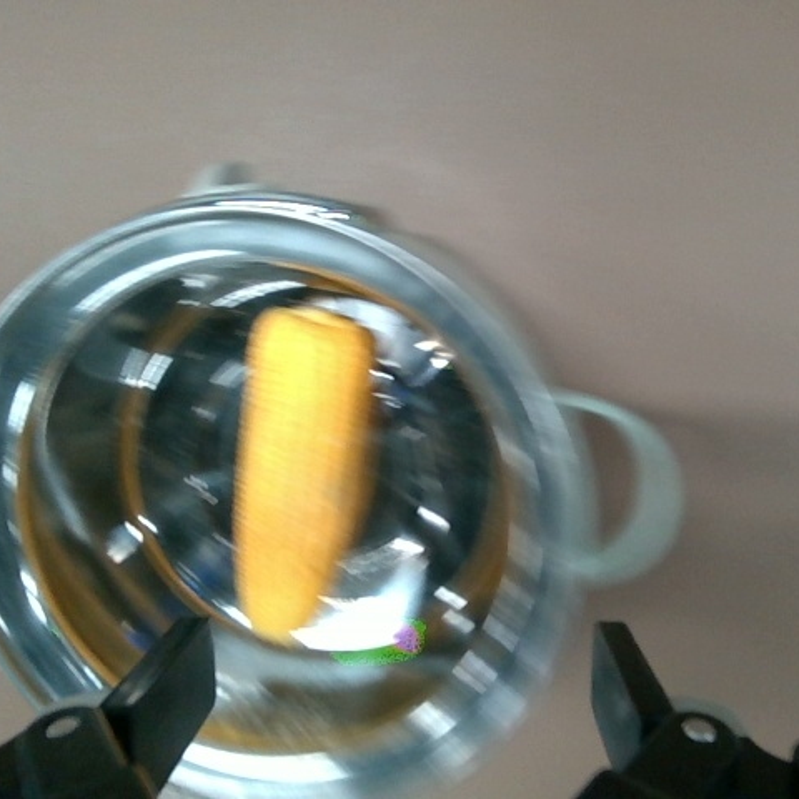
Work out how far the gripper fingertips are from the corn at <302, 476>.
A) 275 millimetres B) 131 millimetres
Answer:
B
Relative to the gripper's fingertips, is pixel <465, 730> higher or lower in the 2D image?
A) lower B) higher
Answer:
A
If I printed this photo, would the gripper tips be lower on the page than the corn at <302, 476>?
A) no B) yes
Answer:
B
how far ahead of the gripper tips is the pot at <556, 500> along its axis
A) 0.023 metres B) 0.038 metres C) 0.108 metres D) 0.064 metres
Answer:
D
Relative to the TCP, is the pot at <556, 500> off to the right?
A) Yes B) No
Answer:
A
